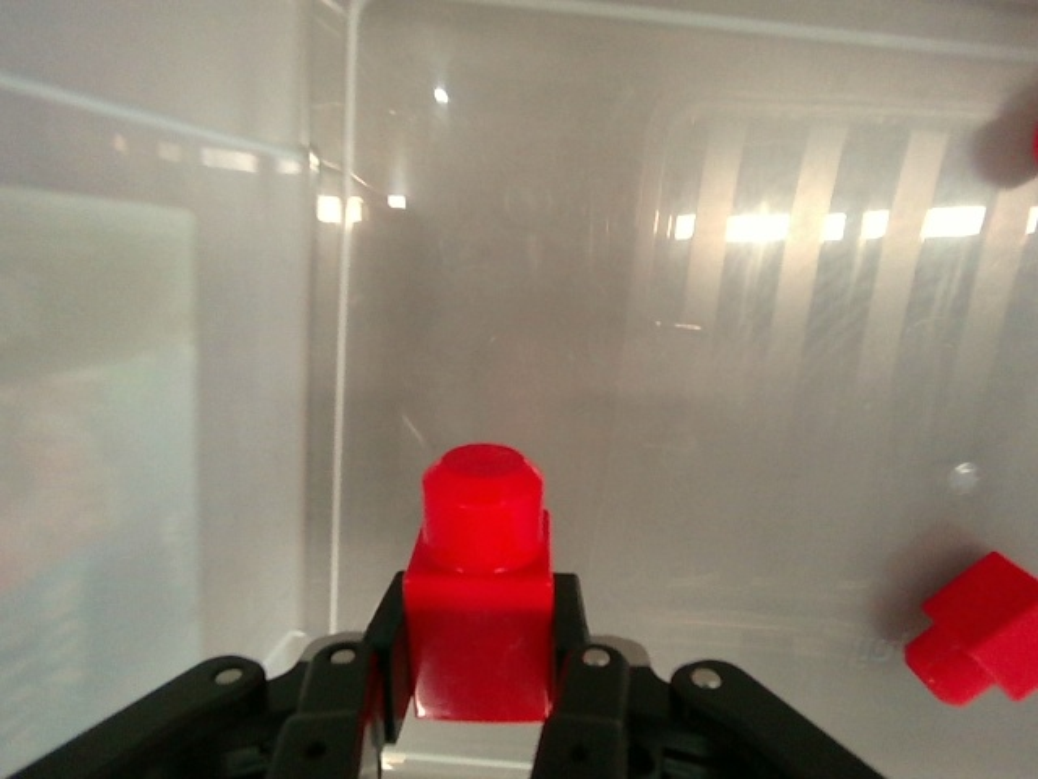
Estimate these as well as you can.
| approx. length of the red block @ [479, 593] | 63 millimeters |
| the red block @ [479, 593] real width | 33 millimeters |
